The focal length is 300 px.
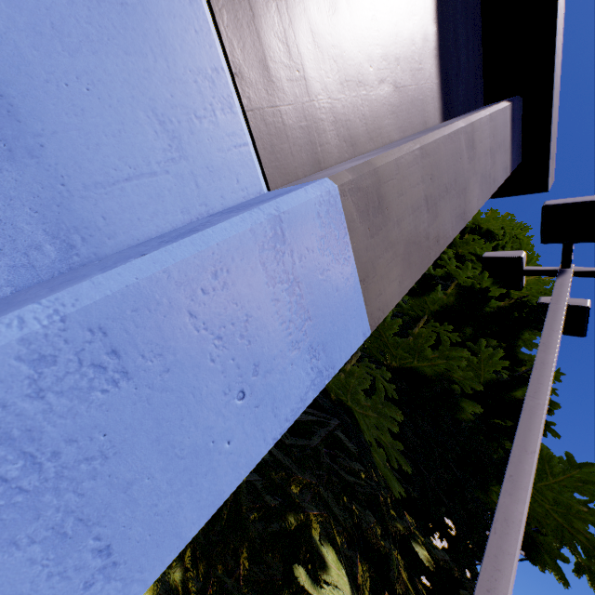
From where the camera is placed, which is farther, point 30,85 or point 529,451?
point 529,451

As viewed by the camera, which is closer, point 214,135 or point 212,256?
point 212,256

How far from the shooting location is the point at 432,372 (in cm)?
364

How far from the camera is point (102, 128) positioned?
46.8 inches

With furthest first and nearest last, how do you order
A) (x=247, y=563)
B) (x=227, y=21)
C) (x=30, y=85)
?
(x=247, y=563) > (x=227, y=21) > (x=30, y=85)

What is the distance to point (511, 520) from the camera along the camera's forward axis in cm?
229

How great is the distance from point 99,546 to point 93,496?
157mm

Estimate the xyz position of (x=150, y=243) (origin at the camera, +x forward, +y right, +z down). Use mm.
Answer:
(1197, -593, -219)

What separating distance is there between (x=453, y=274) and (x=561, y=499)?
5032 mm

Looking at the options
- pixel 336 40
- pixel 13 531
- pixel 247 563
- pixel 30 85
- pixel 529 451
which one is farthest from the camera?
pixel 247 563

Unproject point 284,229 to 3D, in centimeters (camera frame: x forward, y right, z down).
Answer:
(126, -6, -29)

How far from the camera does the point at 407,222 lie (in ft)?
6.83

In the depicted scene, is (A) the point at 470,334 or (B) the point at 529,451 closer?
(B) the point at 529,451

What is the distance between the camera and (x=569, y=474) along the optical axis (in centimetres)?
313

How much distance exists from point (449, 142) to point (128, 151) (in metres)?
2.46

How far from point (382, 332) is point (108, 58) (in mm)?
3471

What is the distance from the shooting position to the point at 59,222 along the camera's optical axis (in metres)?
1.12

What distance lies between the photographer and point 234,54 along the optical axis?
157cm

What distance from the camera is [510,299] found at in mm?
4797

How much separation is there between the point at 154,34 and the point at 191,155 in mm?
487

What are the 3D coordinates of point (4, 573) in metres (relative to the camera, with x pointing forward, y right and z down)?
(0.71, -0.70, 0.66)

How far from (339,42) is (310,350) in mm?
2240

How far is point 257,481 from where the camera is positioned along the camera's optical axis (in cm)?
431
